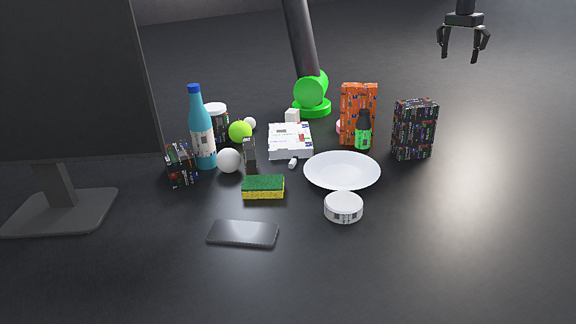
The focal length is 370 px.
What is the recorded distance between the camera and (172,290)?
65.2 centimetres

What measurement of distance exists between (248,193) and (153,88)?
1.00 meters

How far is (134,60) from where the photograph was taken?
689 mm

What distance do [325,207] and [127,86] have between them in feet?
1.54

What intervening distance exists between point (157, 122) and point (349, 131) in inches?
21.52

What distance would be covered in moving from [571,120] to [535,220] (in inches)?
24.03

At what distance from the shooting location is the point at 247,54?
2.07 m

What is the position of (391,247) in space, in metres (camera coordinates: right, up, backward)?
(0.204, -0.168, -0.720)

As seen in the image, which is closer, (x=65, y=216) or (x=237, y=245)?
(x=237, y=245)

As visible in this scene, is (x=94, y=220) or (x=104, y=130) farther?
(x=94, y=220)

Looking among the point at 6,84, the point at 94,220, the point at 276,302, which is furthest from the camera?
the point at 94,220

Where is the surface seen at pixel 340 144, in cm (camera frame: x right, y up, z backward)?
(15.7, 5.3, -109.4)

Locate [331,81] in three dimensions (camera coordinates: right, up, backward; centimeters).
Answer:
(19.0, 35.0, -159.8)

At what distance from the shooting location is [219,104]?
1124mm

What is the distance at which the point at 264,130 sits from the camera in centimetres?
120.6

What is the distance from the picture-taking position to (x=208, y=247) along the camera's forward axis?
2.430ft

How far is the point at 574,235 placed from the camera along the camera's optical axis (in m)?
0.72

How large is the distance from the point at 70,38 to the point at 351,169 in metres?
0.69

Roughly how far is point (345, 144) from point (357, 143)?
6.1 centimetres

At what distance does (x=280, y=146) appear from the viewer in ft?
3.41

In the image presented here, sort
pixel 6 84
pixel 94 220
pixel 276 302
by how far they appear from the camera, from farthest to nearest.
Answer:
pixel 94 220, pixel 6 84, pixel 276 302

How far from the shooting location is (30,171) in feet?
3.40
